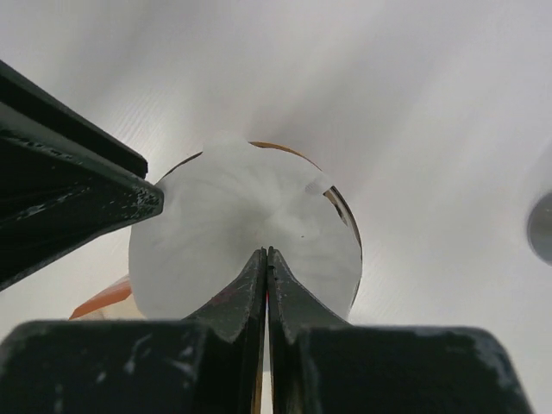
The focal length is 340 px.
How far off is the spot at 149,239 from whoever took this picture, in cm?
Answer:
About 15.1 cm.
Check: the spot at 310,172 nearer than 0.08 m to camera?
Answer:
No.
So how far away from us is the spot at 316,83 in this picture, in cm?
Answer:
About 33.8 cm from the camera.
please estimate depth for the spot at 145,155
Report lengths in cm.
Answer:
Maybe 34.8 cm.
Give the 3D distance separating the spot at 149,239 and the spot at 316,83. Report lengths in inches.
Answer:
roughly 10.0 in
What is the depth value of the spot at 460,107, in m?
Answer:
The spot at 460,107 sits about 0.341 m away.
